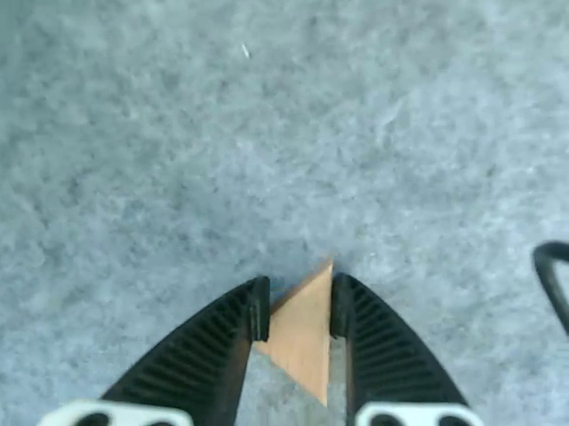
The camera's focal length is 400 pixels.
How far does the camera sit from the surface at (173, 88)? Round it. Around 10 centimetres.
Let me know the depth of the surface at (528, 86). Round it. 10 centimetres.
Depth to the surface at (64, 99), please. Round it. 11 centimetres.
